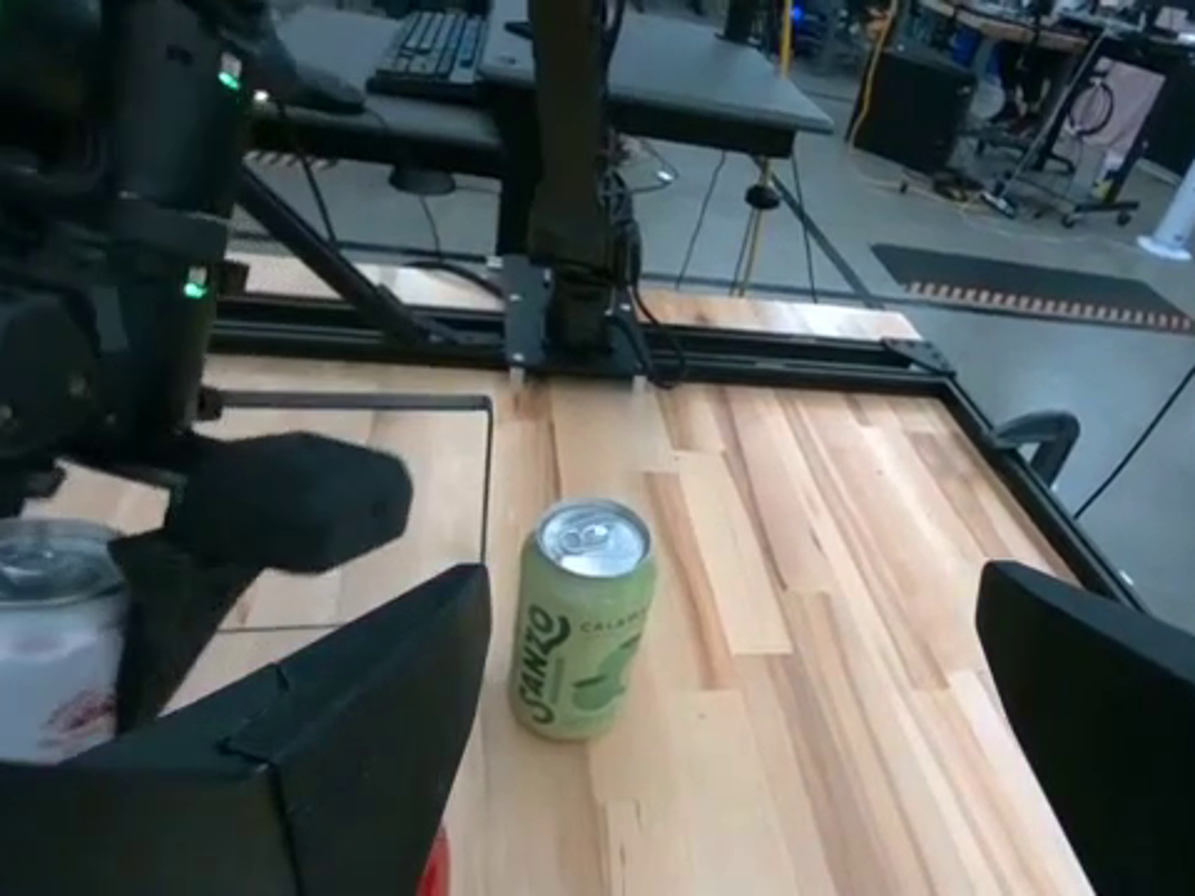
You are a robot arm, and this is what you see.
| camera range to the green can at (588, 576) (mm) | 357 |
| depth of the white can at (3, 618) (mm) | 215 |
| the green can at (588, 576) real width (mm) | 59 |
